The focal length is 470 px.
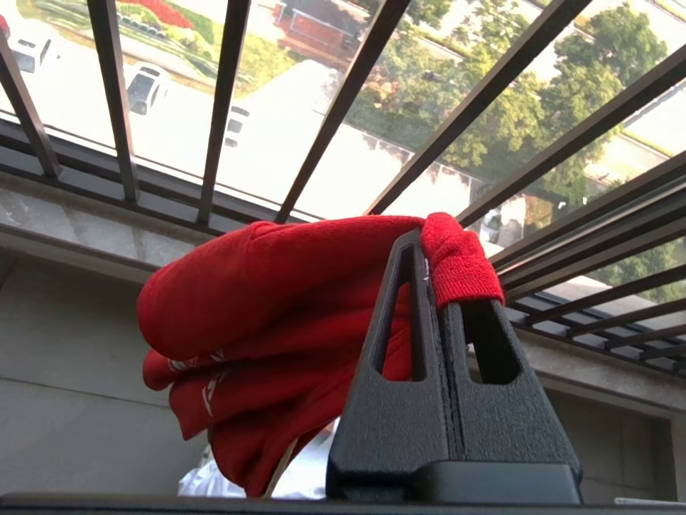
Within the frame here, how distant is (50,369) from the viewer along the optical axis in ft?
3.600

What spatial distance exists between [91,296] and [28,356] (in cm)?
17.5

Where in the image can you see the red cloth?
[274, 300]

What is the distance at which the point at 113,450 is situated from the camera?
1.082 metres

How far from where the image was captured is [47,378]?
1089 millimetres

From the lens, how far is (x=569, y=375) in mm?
1182

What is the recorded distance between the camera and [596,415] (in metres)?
1.531

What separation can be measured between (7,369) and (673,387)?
174.1cm

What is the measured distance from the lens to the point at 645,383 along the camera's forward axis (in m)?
1.256

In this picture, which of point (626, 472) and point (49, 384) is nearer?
point (49, 384)

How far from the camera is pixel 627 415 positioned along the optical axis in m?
1.572

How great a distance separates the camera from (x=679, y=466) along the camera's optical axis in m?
1.402

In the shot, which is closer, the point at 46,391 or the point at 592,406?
the point at 46,391

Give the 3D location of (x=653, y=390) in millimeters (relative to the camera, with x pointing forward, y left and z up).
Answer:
(1259, -909, -389)

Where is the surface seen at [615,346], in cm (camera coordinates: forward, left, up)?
(121.7, -76.2, -24.9)

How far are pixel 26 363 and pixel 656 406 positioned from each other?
1639 millimetres

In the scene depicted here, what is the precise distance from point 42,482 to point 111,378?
0.234 meters
